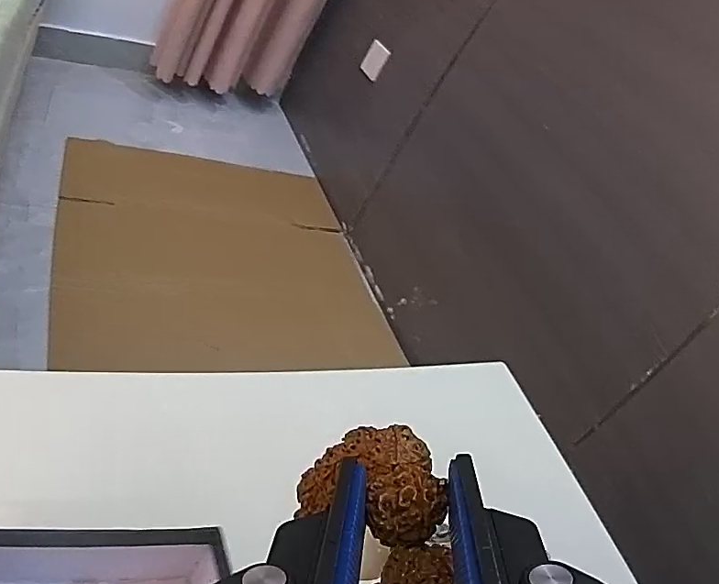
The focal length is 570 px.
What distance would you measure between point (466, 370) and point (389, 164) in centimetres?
89.2

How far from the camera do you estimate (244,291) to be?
1095mm

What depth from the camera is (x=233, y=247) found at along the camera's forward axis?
1173 mm

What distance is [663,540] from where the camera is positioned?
0.656m

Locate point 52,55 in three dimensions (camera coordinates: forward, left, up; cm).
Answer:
(140.4, 92.6, 71.8)

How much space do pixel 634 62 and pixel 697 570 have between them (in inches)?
30.28

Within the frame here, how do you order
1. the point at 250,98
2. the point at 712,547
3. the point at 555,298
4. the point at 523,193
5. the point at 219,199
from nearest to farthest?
1. the point at 712,547
2. the point at 555,298
3. the point at 523,193
4. the point at 219,199
5. the point at 250,98

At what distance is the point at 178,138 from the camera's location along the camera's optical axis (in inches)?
55.07

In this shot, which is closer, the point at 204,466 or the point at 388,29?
the point at 204,466

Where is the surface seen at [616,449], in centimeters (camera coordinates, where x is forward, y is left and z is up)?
(74.5, -37.7, -23.0)

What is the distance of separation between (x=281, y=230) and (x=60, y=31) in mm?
953

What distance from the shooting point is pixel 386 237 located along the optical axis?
1258 millimetres

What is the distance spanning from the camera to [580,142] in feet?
2.777

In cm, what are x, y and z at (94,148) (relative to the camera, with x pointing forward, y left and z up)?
(120.3, 63.1, 34.4)

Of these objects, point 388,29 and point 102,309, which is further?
point 388,29

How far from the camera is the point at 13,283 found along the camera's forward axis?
836 mm

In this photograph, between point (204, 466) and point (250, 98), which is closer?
point (204, 466)

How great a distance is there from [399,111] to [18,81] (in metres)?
0.854

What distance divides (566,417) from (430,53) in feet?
2.729

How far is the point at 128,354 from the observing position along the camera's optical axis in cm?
86.2

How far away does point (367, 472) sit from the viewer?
0.115 metres

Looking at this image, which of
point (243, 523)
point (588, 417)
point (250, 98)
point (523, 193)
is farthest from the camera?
point (250, 98)

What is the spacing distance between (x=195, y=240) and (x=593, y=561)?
38.69 inches
